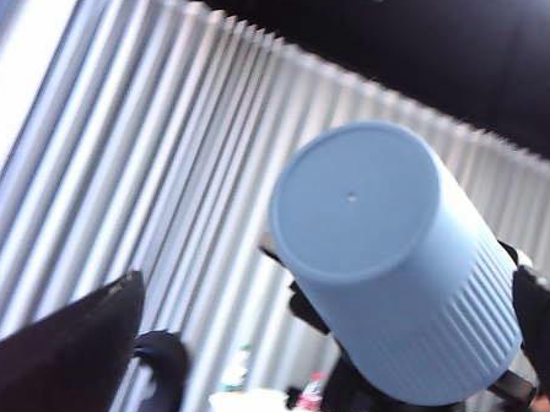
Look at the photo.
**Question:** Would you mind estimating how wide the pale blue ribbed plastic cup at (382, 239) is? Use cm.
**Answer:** 7.3

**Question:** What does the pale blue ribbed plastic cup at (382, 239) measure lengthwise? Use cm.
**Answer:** 12.0

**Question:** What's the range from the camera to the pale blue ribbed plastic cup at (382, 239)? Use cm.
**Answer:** 19.9

